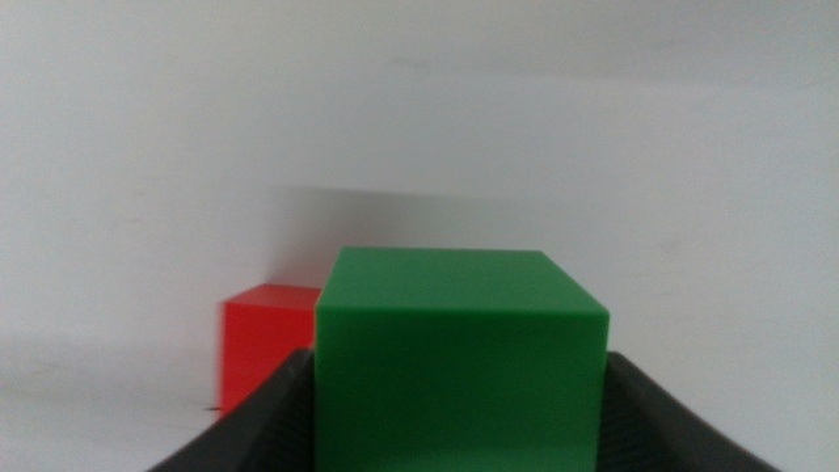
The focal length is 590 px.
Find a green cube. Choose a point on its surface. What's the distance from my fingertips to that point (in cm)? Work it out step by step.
Where the fingertips would meet: at (452, 392), depth ~ 11.9 cm
Green cube: at (462, 332), depth ~ 11.1 cm
Forward = object depth - fingertip depth = 11.1 - 11.9 = -0.8 cm
Right of the fingertips ~ 0.1 cm
Down from the fingertips ~ -1.3 cm
Total distance = sqrt(forward**2 + right**2 + down**2) = sqrt((-0.8)**2 + 0.1**2 + (-1.3)**2) = 1.5 cm
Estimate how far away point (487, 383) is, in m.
0.111
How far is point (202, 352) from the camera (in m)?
0.275
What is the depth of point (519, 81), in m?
0.262
